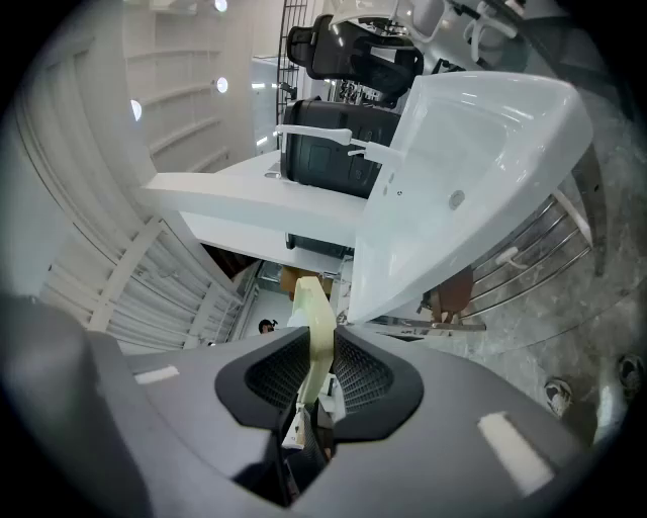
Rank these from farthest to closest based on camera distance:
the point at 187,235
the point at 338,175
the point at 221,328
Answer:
the point at 221,328 > the point at 187,235 > the point at 338,175

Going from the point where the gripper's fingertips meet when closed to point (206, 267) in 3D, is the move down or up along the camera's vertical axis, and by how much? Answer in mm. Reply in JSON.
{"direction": "down", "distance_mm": 149}

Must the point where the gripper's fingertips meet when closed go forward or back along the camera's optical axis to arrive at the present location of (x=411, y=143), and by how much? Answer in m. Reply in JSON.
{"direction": "forward", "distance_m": 0.226}

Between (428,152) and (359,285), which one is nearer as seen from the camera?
(428,152)

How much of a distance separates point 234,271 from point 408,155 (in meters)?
3.25

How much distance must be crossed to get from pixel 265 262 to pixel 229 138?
478.1 centimetres

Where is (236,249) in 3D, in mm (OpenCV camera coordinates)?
(-1054, -60, 1672)

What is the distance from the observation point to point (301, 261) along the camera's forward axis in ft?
5.50

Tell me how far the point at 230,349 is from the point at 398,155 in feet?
1.77

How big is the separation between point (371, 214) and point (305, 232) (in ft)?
1.37

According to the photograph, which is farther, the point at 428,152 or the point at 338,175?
the point at 338,175

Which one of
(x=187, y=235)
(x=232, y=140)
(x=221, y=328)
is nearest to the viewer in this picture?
(x=187, y=235)

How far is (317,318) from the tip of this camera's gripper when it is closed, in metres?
0.006

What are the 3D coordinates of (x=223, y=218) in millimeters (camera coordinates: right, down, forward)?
(-675, -243, 904)

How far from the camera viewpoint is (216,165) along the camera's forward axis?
14.521 feet

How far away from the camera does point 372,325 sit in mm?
522

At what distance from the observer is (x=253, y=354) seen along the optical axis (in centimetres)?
6.4

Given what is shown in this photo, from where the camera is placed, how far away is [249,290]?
11.046 ft

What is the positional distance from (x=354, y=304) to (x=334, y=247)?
0.92 metres

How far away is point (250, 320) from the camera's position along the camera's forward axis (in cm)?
327.9

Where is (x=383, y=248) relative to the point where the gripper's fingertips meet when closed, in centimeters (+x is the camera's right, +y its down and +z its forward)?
(22.3, -7.5, 43.5)

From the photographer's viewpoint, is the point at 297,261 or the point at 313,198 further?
the point at 297,261

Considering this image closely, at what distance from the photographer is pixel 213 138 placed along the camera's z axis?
371.1 centimetres

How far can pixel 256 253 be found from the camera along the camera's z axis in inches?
65.72

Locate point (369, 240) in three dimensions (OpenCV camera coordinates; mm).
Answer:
(199, -63, 666)

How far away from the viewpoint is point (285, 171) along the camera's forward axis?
0.85 m

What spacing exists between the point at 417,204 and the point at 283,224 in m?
0.69
